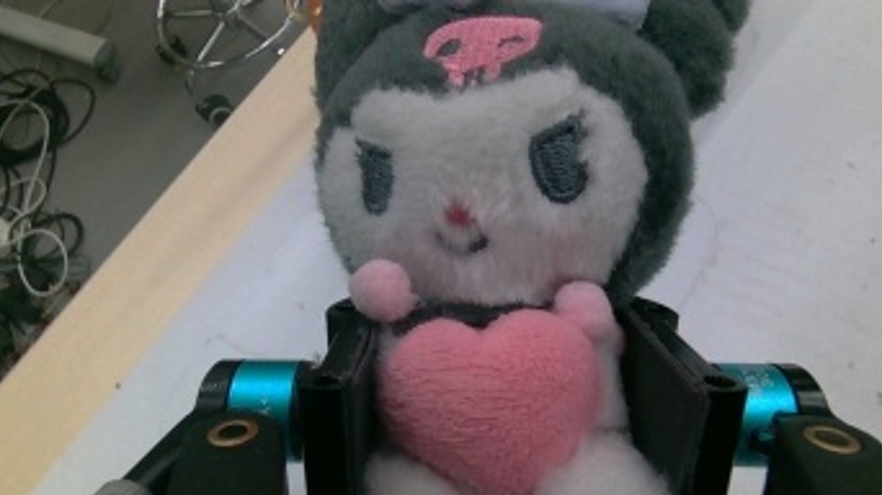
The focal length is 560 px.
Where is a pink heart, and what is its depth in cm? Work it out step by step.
Location: (491, 390)
Edges: (438, 471), (539, 309)
Span in the image = √((539 - 438)² + (471 - 309)²) = 191 px
Real span ≈ 2.5 cm
Distance = focal length · real span / span in the image = 560 · 2.5 / 191 = 7.3 cm
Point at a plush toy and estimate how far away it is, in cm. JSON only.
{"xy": [511, 109], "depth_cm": 6.5}
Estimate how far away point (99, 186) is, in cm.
117.8
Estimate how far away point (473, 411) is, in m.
0.070
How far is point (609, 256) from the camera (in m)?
0.072
